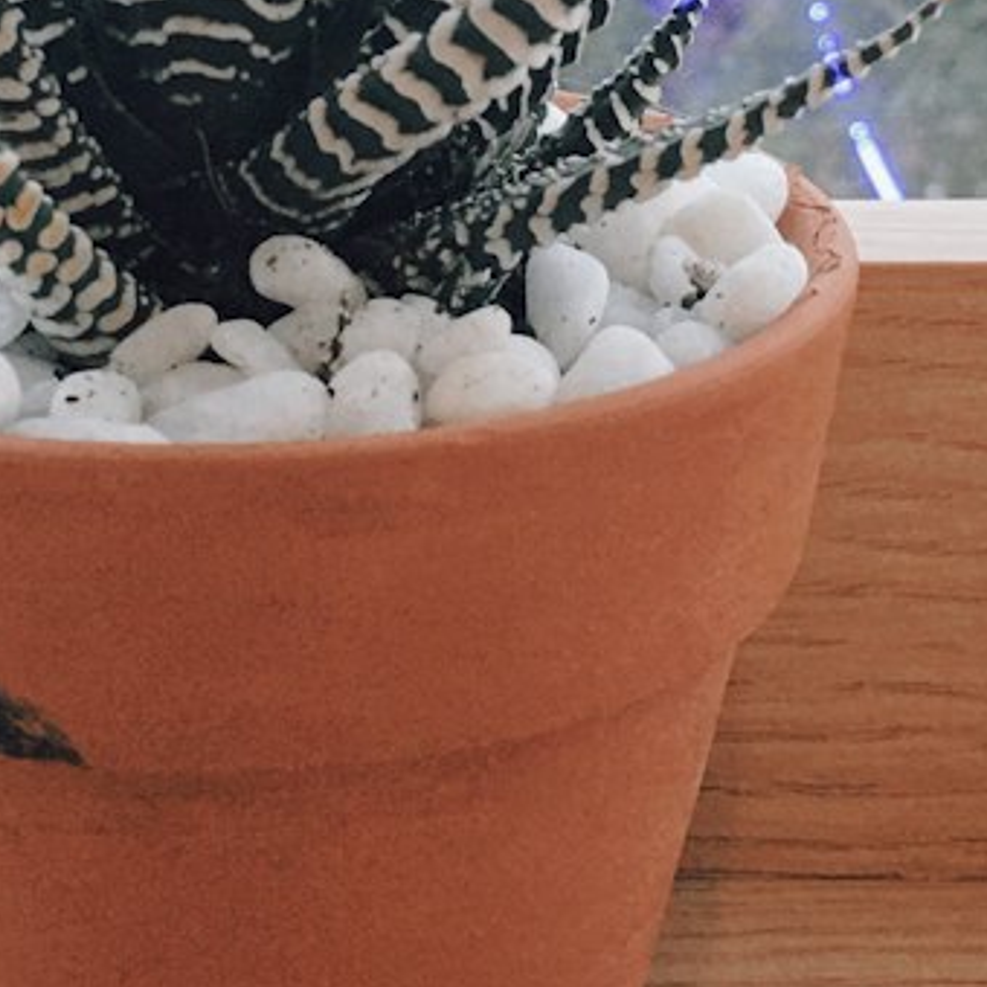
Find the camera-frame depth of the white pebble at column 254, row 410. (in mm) ~322 mm
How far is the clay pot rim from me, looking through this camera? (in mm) ~312 mm
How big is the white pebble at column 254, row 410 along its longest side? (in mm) ~13 mm
